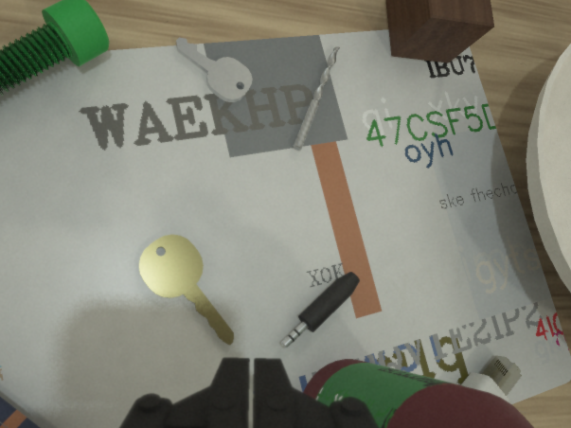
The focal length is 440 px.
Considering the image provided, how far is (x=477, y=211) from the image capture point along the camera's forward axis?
0.799 feet

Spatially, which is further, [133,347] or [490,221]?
[490,221]

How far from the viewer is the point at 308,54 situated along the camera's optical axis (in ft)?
0.756

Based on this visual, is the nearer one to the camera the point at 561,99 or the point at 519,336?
the point at 519,336

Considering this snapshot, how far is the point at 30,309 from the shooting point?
0.552ft

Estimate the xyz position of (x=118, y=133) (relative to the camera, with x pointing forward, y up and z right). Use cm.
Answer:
(19.2, 3.5, -7.4)

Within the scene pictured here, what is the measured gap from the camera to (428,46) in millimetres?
239

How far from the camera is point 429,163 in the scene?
24.0cm

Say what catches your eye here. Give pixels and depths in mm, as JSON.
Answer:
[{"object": "plug", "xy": [324, 306], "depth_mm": 196}, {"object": "key", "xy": [181, 277], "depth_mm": 186}, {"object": "bolt", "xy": [6, 67], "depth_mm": 167}, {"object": "block", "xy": [437, 19], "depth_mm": 215}]

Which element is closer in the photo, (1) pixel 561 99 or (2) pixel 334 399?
(2) pixel 334 399

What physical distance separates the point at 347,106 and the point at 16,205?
161mm

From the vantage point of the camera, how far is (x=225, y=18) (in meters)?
0.221

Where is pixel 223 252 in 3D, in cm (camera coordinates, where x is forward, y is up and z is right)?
(19.7, -1.7, -2.8)

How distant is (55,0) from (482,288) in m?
0.249

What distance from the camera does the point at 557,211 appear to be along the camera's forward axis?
255 mm

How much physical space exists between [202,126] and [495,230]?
163 mm

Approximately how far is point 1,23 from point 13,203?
81 millimetres

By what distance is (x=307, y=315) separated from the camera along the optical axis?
194 mm
